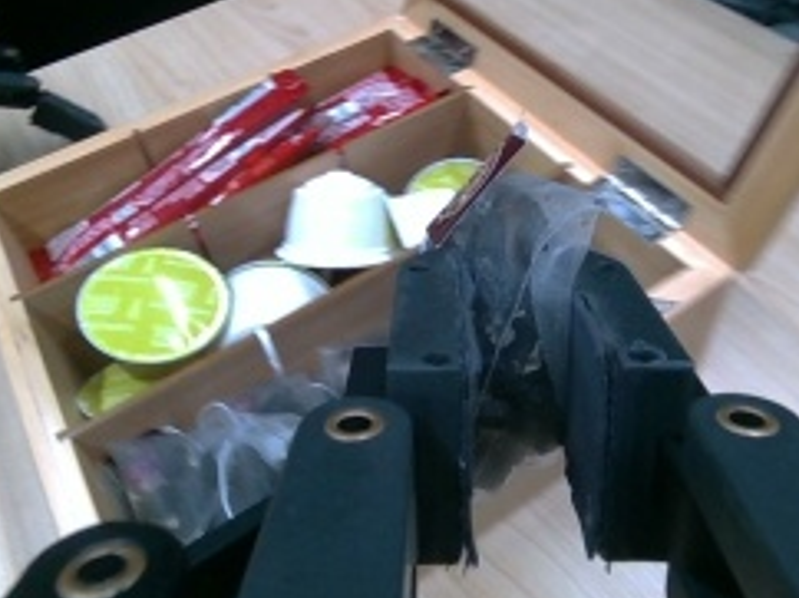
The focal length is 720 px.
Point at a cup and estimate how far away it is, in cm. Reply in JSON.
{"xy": [335, 219], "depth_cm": 28.8}
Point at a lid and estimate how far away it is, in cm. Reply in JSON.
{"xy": [685, 97], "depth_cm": 27.4}
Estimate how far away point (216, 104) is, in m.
0.343
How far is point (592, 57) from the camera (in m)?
0.309
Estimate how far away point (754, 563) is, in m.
0.055
